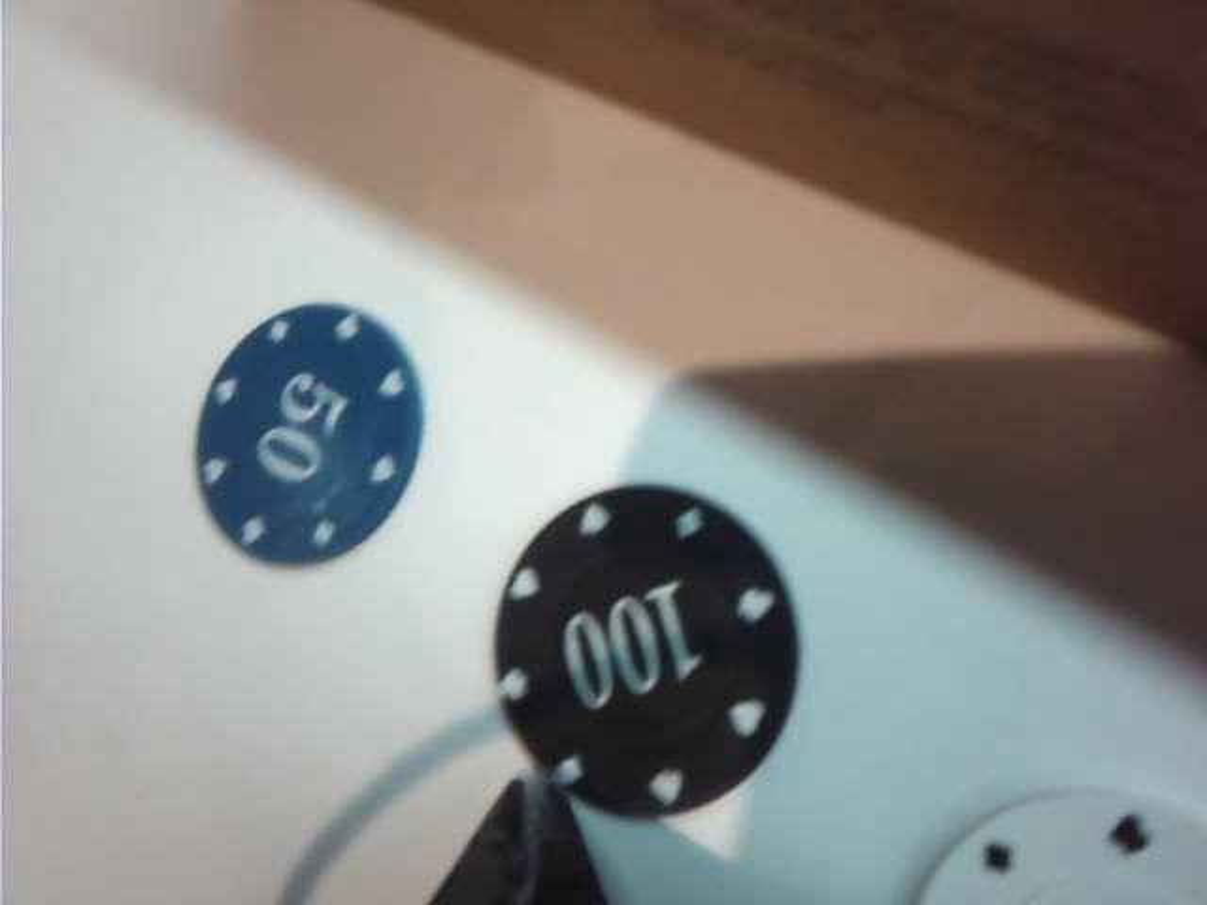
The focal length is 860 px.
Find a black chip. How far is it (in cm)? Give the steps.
Position in the image: (647, 632)
Opposite edges: (646, 487), (646, 813)
Apparent size = 813 − 487 = 326 px
True size ≈ 3.9 cm
Distance = focal length × true size / apparent size = 860 × 3.9 / 326 = 10.3 cm
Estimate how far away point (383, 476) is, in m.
0.121
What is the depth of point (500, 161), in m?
0.124
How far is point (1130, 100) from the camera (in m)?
0.063
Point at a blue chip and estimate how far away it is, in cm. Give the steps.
Position in the image: (312, 415)
Opposite edges: (251, 550), (367, 318)
Apparent size = √((367 − 251)² + (550 − 318)²) = 259 px
True size ≈ 3.8 cm
Distance = focal length × true size / apparent size = 860 × 3.8 / 259 = 12.6 cm
